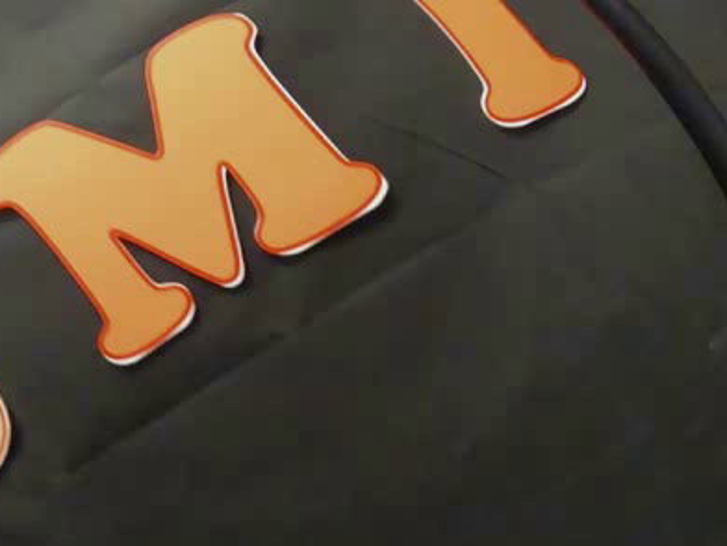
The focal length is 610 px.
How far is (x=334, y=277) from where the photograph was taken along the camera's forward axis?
2.077 feet

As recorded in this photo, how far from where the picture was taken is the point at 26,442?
1.924 ft

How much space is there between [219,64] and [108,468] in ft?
1.814

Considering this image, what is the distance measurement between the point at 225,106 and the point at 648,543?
835mm

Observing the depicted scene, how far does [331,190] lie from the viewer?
0.633 meters

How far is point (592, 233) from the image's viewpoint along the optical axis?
0.679 metres

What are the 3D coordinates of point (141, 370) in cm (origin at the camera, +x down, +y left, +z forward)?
(11.5, 24.0, 60.1)

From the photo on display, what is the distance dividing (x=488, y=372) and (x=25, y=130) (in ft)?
2.010

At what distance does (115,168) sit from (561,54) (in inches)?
22.22

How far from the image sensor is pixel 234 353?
615 millimetres

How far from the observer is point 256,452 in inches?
24.43

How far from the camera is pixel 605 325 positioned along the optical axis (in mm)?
676

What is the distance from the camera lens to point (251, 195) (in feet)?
2.038

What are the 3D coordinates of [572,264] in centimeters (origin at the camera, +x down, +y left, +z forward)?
(-2.5, -24.5, 67.3)

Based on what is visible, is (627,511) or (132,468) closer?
(132,468)

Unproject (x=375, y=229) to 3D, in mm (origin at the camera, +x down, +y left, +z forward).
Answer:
(-54, -14, 641)

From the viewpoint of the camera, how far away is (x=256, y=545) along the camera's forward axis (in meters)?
0.626

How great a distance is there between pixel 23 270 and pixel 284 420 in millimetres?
353

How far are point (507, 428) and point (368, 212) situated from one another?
1.036 ft
